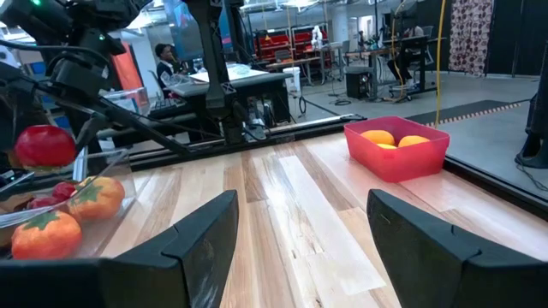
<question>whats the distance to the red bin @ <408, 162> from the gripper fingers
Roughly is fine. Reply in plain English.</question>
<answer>The red bin is located 41cm from the end effector's fingertips.</answer>
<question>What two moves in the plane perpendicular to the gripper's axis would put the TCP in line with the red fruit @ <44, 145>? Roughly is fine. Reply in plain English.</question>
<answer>To line the gripper up with the red fruit @ <44, 145> in its own frame, it should move 34cm left and 6cm down.</answer>
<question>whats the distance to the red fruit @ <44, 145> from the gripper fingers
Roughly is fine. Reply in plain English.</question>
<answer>The red fruit @ <44, 145> is located 44cm from the end effector's fingertips.</answer>
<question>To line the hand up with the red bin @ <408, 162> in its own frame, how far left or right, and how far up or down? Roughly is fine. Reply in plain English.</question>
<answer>The sideways and vertical offset from the gripper's axis to the red bin @ <408, 162> is 21cm right and 12cm down.</answer>
